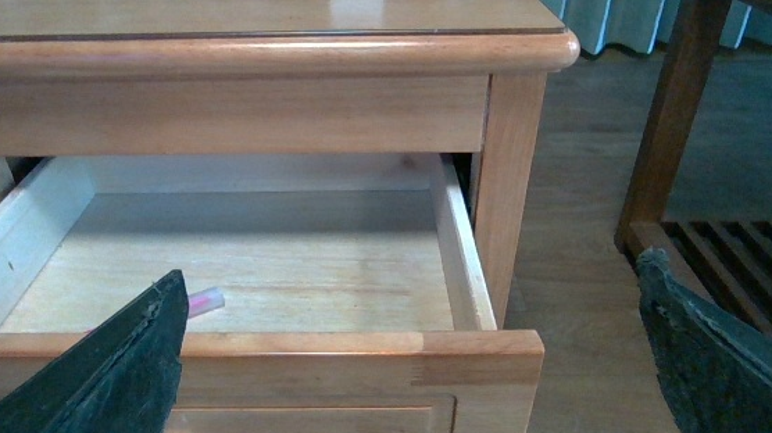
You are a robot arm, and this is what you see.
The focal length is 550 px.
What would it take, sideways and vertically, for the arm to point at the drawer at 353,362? 0.011 m left; 0.137 m down
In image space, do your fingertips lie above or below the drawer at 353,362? above
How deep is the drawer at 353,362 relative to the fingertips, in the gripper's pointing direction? 0.097 m
